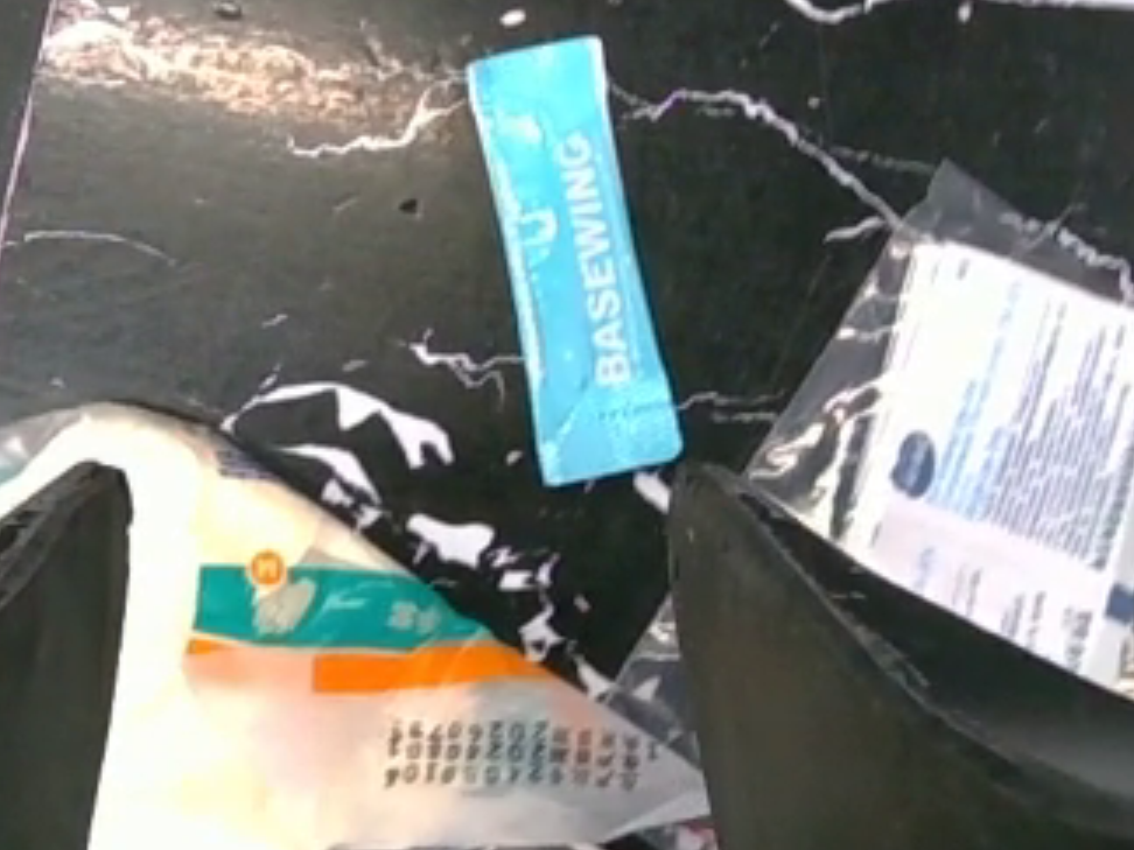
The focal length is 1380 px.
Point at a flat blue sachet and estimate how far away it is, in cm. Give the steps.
Pixel: (575, 260)
Edge pixels: (529, 46), (614, 475)
Size in pixels = √((614 − 529)² + (475 − 46)²) = 437 px
Actual size ≈ 7.7 cm
Distance from the camera = focal length × actual size ÷ size in pixels = 1380 × 7.7 ÷ 437 = 24.3 cm
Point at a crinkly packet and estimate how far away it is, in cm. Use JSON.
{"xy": [320, 680], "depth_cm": 22.2}
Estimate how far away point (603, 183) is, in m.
0.242
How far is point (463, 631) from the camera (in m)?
0.228
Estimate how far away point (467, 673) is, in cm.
22.5
